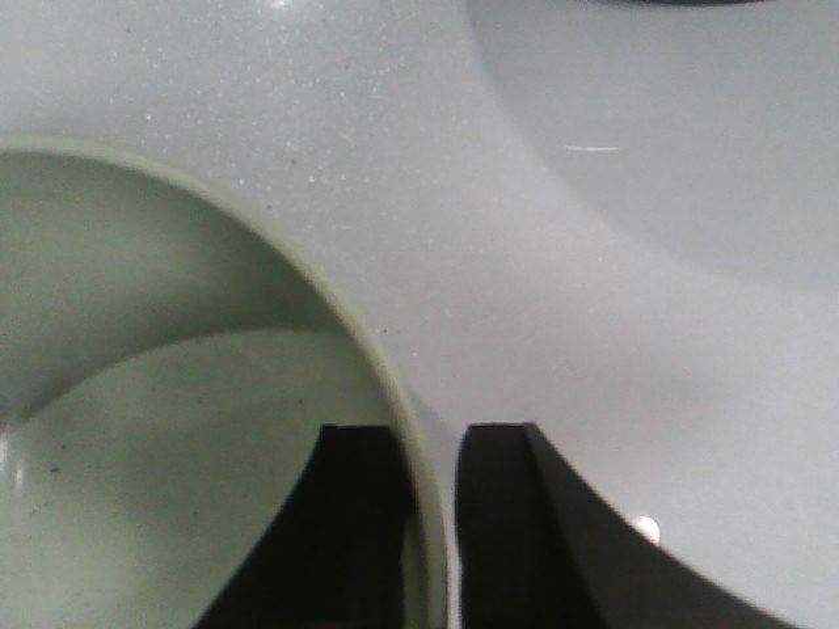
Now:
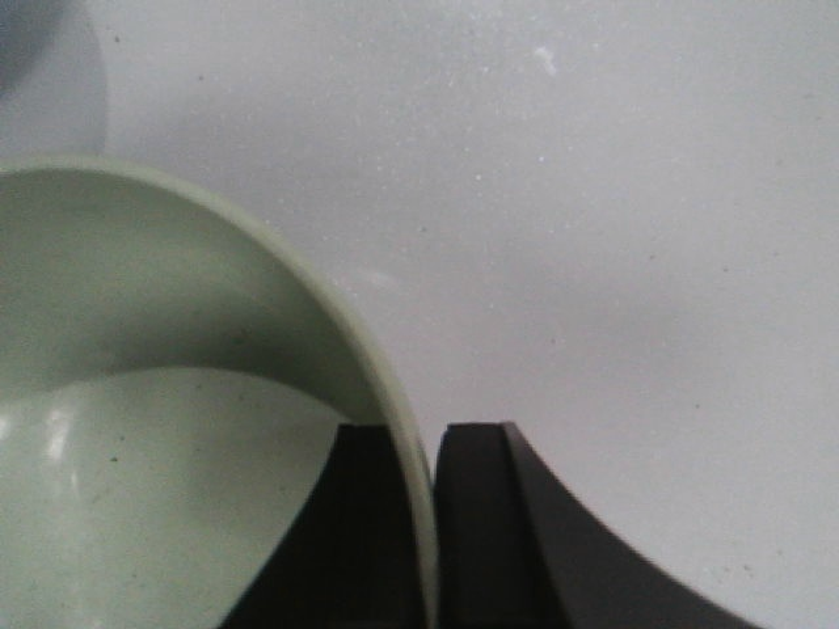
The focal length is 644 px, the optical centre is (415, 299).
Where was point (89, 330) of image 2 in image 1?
out of view
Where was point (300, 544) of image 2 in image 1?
on the gripper
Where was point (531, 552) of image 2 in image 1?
on the gripper
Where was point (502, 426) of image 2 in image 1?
on the gripper
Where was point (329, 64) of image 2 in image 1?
out of view
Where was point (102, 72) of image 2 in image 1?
out of view
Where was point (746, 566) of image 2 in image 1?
out of view
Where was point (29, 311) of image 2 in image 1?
out of view
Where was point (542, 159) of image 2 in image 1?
out of view
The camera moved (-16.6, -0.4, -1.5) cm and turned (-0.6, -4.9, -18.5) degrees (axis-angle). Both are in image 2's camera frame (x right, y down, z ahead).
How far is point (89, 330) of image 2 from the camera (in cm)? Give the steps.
Same point in image 1: out of view, so can't triangulate
Estimated depth ≈ 15.5 cm
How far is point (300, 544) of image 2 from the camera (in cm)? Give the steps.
Same point in image 1: it moves with the camera, so can't triangulate
Estimated depth ≈ 8.3 cm
